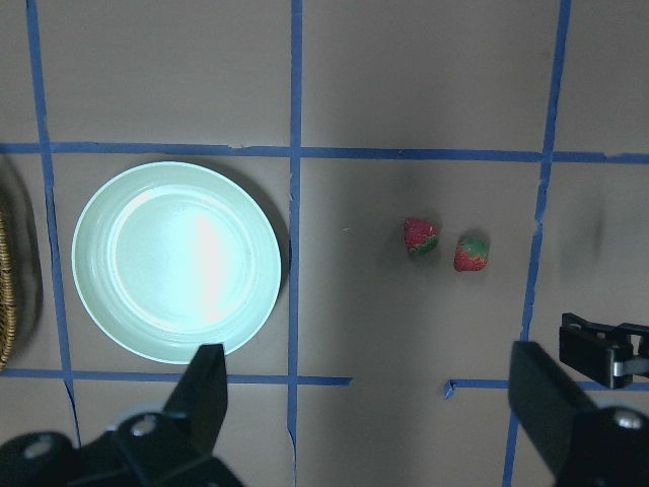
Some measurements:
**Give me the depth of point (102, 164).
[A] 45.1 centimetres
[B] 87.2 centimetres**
[A] 45.1 centimetres

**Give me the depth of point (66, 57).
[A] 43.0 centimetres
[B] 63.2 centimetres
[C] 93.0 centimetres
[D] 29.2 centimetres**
[A] 43.0 centimetres

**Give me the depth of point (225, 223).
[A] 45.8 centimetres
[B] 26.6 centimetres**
[A] 45.8 centimetres

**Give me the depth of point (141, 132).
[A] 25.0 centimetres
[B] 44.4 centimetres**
[B] 44.4 centimetres

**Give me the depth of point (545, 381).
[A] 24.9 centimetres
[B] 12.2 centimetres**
[B] 12.2 centimetres

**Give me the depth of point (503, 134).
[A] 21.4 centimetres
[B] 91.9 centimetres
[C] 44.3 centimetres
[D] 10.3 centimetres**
[C] 44.3 centimetres

